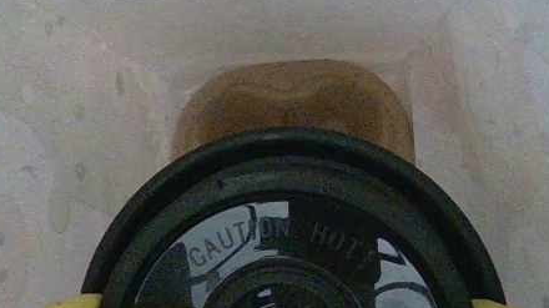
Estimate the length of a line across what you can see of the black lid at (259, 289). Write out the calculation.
True size ≈ 8.1 cm
Edges: (82, 289), (500, 289)
Size in the image = 500 - 82 = 418 px
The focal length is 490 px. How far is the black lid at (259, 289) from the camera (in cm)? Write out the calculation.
Distance from the camera = focal length * true size / size in the image = 490 * 8.1 / 418 = 9.5 cm
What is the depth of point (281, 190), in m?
0.090
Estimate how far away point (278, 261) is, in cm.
8.8
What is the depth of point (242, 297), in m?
0.087
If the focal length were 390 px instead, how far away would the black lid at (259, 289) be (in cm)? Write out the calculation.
Distance from the camera = focal length * true size / size in the image = 390 * 8.1 / 418 = 7.6 cm
